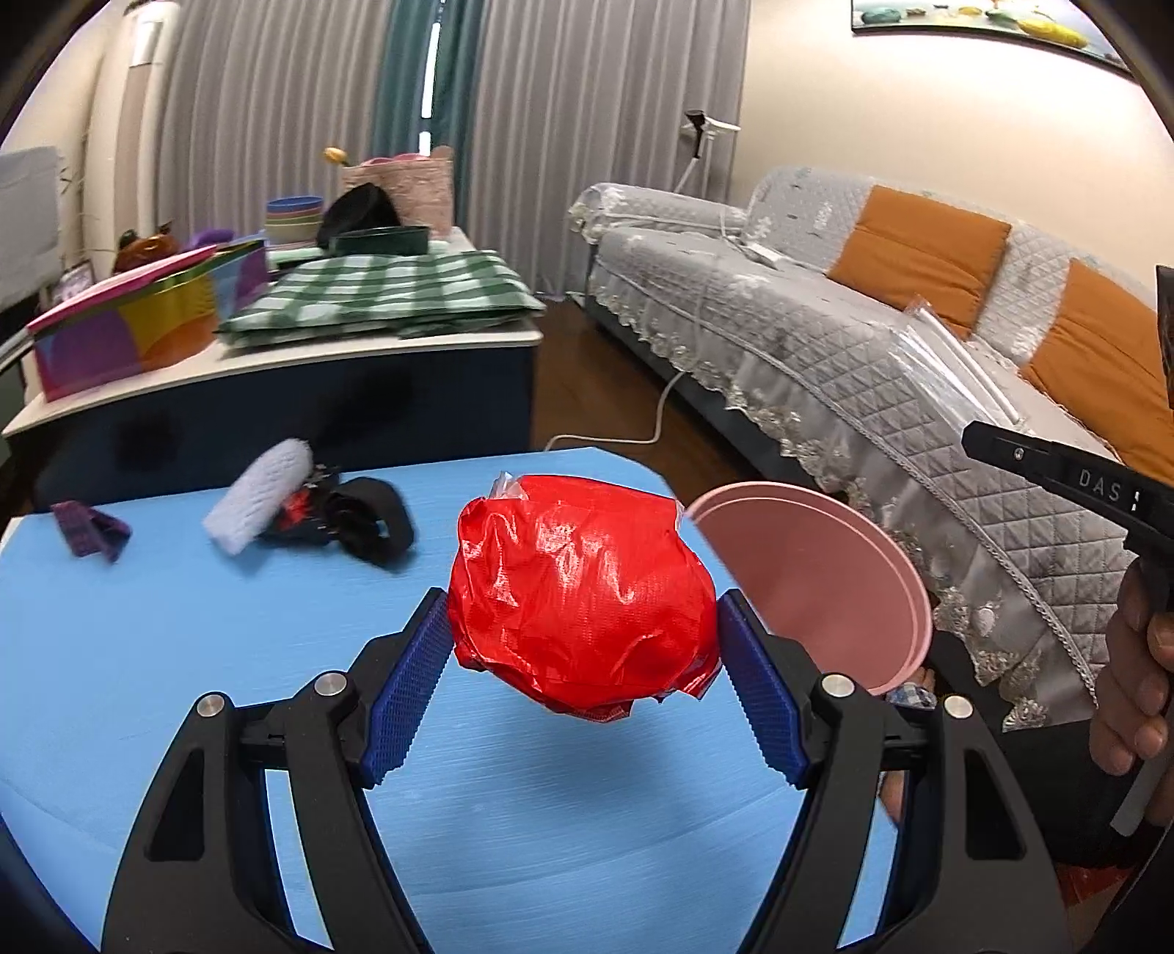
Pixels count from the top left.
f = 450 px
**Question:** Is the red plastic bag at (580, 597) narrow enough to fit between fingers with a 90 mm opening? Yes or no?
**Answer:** Yes.

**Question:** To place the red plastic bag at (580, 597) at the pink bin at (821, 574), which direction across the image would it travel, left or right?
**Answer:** Right.

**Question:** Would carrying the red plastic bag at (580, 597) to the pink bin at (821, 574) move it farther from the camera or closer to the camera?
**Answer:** Farther.

